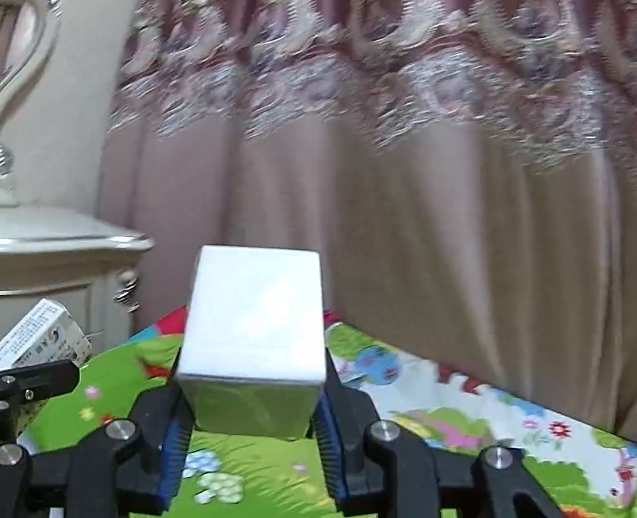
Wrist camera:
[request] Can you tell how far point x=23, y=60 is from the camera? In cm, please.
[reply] About 68.1 centimeters.
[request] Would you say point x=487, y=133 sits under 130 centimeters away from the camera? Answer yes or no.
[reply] yes
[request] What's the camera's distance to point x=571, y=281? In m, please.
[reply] About 0.529 meters from the camera.
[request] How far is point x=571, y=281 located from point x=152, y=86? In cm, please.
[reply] Looks like 103.8 centimeters.
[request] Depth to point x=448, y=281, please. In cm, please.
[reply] 65.5 centimeters.
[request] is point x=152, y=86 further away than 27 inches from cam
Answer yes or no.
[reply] yes
